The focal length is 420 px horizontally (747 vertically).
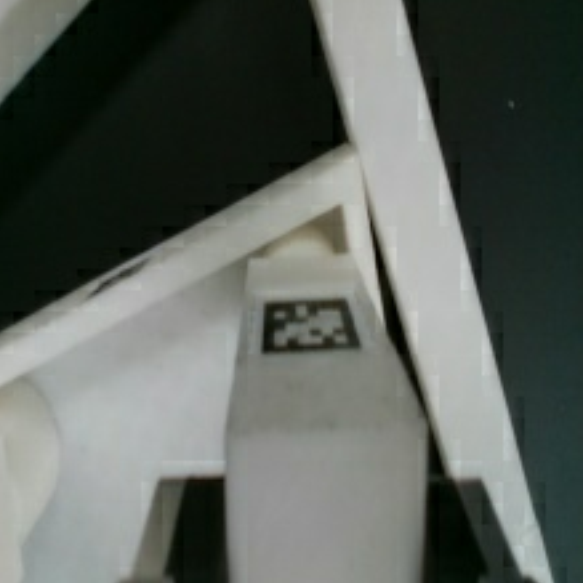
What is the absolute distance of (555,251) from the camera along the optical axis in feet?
0.483

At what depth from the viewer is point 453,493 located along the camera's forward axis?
78 mm

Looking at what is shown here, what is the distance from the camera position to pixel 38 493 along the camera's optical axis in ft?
0.530

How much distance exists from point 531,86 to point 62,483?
18.9cm

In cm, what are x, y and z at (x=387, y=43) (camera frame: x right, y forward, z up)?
(2.5, 11.1, 3.7)

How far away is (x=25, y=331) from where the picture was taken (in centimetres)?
15.0

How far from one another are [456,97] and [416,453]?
3.94 inches

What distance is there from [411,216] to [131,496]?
0.120 m

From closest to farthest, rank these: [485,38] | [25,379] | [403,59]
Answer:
[403,59], [485,38], [25,379]

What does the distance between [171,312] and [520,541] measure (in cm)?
12.4

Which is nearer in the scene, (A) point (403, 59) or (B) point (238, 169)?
(A) point (403, 59)

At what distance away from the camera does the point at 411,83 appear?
0.112 meters

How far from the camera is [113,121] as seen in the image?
0.146 metres

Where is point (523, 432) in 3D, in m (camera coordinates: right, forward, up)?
(0.086, 0.157, -0.030)

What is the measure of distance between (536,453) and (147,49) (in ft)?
0.533

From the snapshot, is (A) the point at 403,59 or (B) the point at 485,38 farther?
(B) the point at 485,38

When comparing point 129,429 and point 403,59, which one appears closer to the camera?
point 403,59

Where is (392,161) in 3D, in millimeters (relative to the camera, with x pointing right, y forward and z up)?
(28, 116, 20)

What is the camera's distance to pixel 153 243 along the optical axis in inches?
5.94

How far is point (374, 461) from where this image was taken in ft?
0.204

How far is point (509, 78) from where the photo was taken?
0.140 meters

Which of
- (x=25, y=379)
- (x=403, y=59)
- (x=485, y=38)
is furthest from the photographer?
(x=25, y=379)

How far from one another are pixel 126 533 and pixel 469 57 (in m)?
0.160
